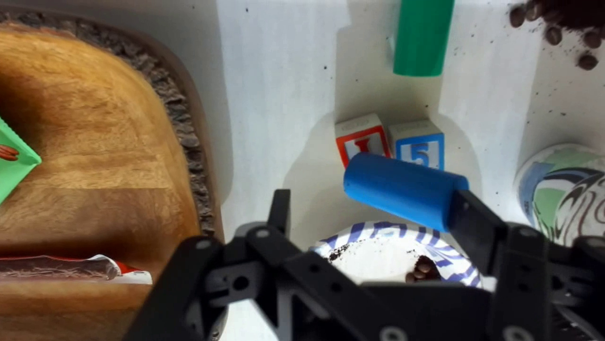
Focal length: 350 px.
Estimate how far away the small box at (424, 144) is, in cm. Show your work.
Actual size ~ 3.0 cm
Edge pixels: (392, 144), (444, 144)
Apparent size = 444 - 392 = 52 px
Depth = focal length * actual size / apparent size = 350 * 3.0 / 52 = 20.2 cm
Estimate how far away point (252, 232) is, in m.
0.121
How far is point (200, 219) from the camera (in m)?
0.215
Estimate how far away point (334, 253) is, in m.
0.279
